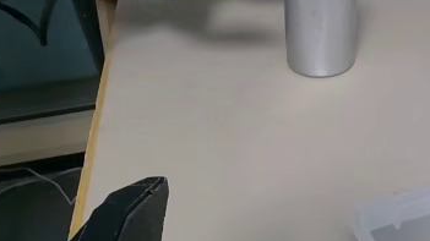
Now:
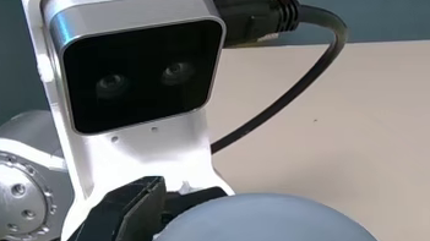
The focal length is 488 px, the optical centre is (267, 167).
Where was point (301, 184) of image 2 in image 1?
hidden
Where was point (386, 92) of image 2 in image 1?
out of view
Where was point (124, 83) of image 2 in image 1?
out of view
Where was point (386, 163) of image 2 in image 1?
out of view
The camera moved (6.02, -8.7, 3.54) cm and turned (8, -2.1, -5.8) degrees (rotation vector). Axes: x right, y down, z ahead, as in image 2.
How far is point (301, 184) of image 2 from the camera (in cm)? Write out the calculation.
Same point in image 1: hidden, so can't triangulate
Depth: about 43.2 cm
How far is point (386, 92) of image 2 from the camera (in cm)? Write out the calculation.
Same point in image 1: out of view, so can't triangulate
Depth: about 59.1 cm
